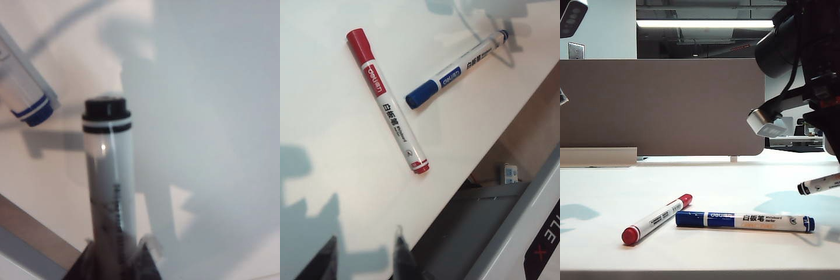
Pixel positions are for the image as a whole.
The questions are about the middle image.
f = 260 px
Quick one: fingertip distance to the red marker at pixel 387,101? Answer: It's 6.4 in.
